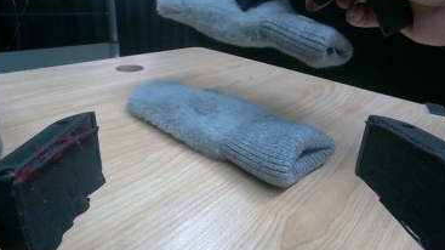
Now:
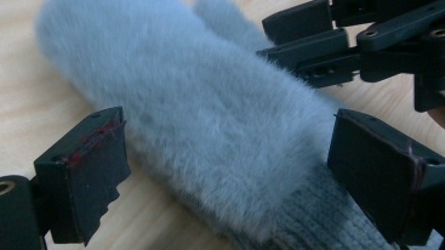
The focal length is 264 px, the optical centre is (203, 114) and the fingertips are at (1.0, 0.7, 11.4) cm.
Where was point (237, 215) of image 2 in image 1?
[218, 101]
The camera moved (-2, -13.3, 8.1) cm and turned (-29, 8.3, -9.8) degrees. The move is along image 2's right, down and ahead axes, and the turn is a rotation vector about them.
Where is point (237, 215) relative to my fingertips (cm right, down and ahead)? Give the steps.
Match in image 1: (218, 101)
Lens distortion: small
With the camera's turn undone = (218, 101) rotated by (29, -8.3, 9.8) degrees = (194, -50)
Shift in y = -50 - 215 = -265 px
Pixels from centre = -50 - 114 = -164 px
Depth = (focal length * move down - pixels from centre * move ahead) / shift = (264 * (-13.3) - (-164) * 8.1) / (-265) = (-3511.2 - (-1328.4)) / (-265) = -2182.8 / (-265) = 8.2 cm
Right of the camera = (x - centre x) * depth / focal length = (237 - 203) * 8.2 / 264 = 1.1 cm
Down from the camera = (y - centre y) * depth / focal length = (215 - 114) * 8.2 / 264 = 3.1 cm
From the fingertips = (right, down, depth) - fingertips = (1.1, 3.1, 8.2) - (1.0, 0.7, 11.4) = (0.1, 2.4, -3.2) cm
Between the fingers? maybe
